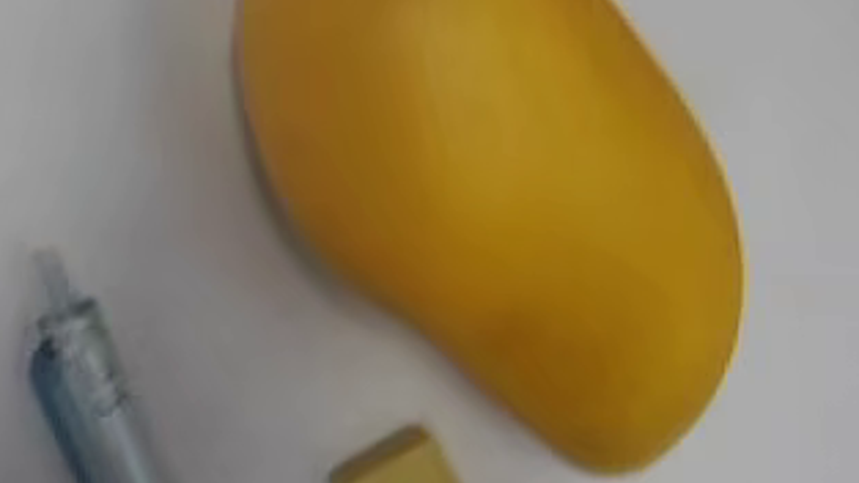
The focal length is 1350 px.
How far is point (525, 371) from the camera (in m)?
0.23
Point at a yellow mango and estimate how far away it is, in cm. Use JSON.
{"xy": [478, 146], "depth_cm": 21.0}
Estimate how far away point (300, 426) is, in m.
0.26
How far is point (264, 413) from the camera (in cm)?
26.1
